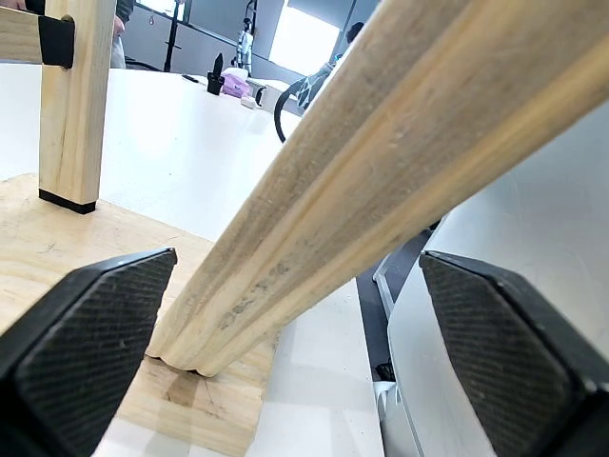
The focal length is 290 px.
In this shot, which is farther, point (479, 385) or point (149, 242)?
point (149, 242)

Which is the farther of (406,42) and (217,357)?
(217,357)

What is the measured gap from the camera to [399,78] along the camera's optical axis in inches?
2.54

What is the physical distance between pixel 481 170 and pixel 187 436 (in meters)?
0.16

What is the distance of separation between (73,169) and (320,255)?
0.683 feet

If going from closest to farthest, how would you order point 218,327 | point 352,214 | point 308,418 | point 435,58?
point 435,58 < point 352,214 < point 218,327 < point 308,418

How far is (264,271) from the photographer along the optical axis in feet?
0.30

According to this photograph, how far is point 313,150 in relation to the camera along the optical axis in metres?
0.07

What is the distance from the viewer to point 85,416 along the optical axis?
0.06 m

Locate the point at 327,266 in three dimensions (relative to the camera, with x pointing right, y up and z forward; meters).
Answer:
(0.008, -0.007, 0.093)

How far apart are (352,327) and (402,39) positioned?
234 mm

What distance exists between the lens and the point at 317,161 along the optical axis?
75 millimetres

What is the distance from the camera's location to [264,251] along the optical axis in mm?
86

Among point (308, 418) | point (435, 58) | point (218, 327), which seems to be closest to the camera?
point (435, 58)

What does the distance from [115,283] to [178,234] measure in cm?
15.2

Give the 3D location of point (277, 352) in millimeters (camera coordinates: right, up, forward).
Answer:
(-19, -80, 210)

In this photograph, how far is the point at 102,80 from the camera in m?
0.20

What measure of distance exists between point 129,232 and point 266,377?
135 mm

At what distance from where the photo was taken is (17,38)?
0.15m

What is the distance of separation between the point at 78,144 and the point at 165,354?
0.18m

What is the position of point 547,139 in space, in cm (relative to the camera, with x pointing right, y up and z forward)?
(5.5, 2.3, 6.5)

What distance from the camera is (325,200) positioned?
0.08m

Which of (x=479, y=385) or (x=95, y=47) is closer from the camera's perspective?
(x=479, y=385)
